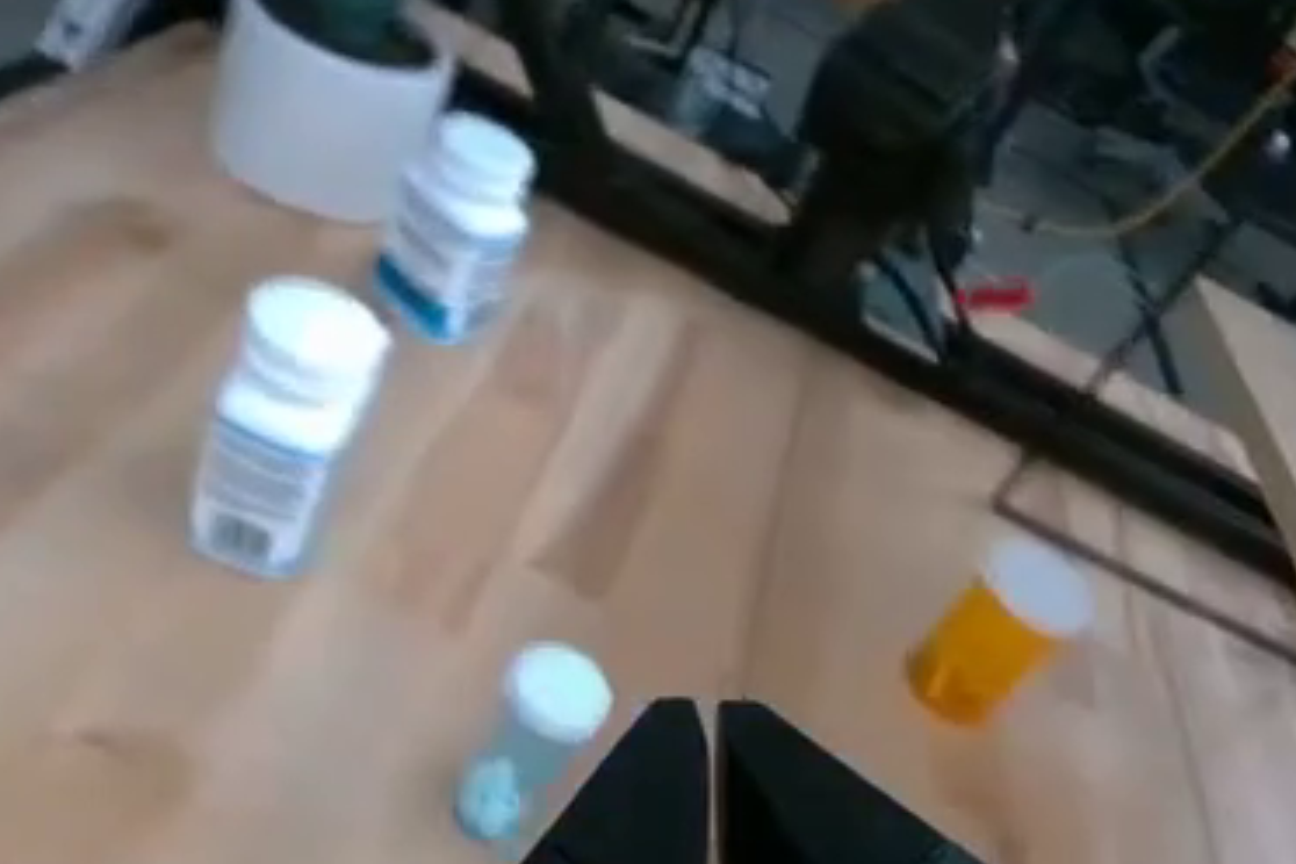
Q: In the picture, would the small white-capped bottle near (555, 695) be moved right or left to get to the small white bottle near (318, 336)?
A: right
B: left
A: B
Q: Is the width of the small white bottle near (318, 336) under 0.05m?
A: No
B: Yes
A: B
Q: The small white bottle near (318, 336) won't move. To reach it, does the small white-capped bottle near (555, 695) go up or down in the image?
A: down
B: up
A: B
